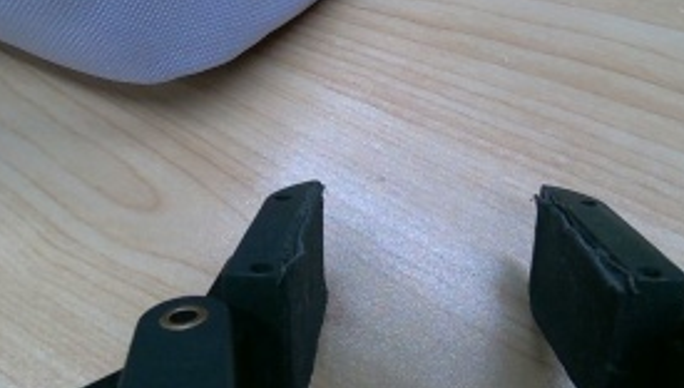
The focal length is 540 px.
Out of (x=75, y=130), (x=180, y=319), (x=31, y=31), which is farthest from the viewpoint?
(x=75, y=130)

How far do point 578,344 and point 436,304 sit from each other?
3.5 centimetres

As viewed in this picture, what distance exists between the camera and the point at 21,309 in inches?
4.35

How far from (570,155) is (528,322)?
1.69 inches

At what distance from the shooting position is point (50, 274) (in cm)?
11.4

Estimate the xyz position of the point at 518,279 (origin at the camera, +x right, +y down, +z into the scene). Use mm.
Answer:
(36, 17, 107)

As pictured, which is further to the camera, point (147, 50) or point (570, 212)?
point (147, 50)

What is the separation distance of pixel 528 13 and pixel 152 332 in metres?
0.130

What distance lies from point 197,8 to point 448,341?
8.3 centimetres

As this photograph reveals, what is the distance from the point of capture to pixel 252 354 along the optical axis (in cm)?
7.0

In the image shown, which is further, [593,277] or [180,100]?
[180,100]

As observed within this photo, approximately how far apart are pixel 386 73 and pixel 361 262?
0.175ft

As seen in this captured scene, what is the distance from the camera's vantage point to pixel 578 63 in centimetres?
13.8

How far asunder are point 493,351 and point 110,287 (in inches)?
3.02

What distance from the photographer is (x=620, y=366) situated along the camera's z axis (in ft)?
0.215

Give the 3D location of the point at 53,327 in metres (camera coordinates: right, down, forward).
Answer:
(-0.055, 0.026, 0.108)

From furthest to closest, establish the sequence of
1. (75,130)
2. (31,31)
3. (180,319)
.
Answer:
(75,130), (31,31), (180,319)

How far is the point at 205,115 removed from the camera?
0.135 meters

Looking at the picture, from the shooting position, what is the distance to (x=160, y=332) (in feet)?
0.208

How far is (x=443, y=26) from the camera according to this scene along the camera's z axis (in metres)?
0.147

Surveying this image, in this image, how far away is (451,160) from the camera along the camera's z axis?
124 mm

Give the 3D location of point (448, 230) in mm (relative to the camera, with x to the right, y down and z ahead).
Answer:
(23, 8, 114)
